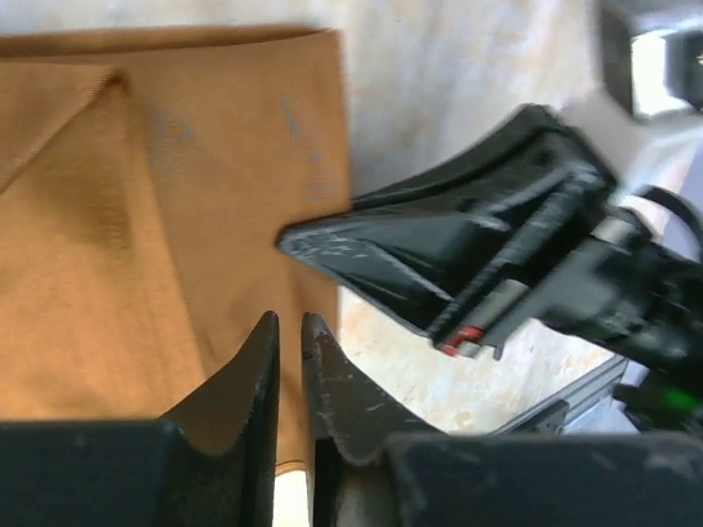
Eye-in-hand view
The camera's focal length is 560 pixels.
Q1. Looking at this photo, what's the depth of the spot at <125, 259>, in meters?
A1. 0.194 meters

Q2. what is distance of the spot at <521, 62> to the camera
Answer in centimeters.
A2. 34.9 centimeters

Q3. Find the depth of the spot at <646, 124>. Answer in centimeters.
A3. 20.9 centimeters

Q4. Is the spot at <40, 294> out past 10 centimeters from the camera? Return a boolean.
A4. true

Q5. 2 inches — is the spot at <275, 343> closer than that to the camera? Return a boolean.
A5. false

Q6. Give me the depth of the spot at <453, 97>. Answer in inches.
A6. 12.3 inches

